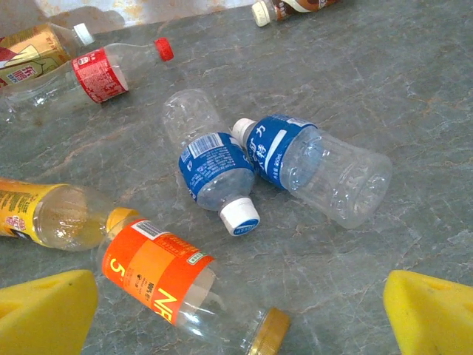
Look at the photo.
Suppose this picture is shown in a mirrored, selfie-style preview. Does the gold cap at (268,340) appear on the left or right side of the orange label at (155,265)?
left
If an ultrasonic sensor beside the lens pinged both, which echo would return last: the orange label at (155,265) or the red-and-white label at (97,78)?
the red-and-white label
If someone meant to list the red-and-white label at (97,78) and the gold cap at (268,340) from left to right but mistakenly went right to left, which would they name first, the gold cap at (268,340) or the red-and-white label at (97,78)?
the gold cap
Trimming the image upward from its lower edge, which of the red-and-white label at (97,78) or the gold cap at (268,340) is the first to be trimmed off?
the gold cap
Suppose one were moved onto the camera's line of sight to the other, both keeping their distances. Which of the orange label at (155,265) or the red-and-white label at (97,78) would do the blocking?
the orange label
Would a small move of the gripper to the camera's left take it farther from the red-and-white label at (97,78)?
no
